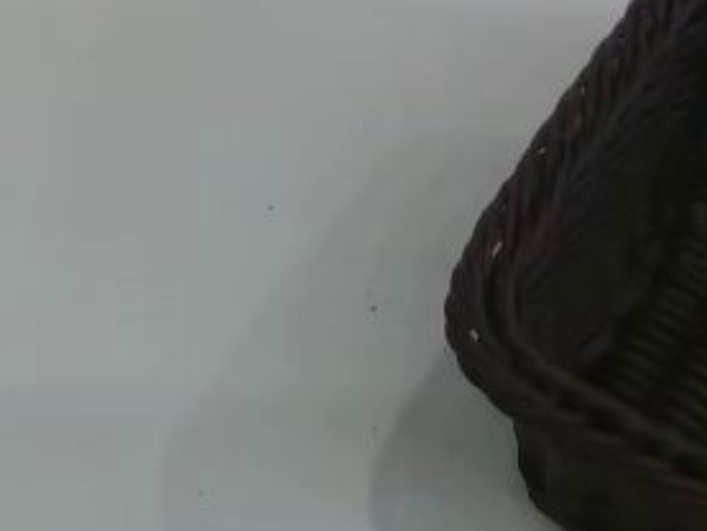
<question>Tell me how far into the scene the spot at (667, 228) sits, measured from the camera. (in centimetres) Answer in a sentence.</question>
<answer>From where the picture was taken, the spot at (667, 228) is about 52.5 centimetres away.</answer>
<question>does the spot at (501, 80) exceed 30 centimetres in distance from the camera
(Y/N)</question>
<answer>Y</answer>
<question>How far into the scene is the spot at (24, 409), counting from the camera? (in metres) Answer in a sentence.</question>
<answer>The spot at (24, 409) has a depth from the camera of 0.476 metres.</answer>
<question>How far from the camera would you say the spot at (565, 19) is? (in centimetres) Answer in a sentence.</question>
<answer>The camera sees the spot at (565, 19) at a depth of 60.0 centimetres.</answer>
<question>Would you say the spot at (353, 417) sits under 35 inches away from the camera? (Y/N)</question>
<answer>Y</answer>
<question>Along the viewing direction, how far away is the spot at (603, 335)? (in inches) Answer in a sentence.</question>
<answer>From where the picture was taken, the spot at (603, 335) is about 19.6 inches away.</answer>
